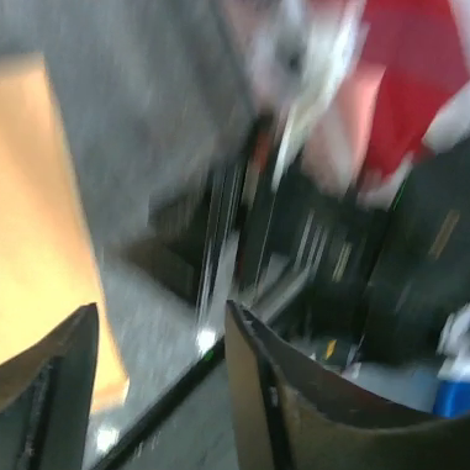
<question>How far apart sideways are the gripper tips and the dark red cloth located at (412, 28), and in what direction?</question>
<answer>223 millimetres to the right</answer>
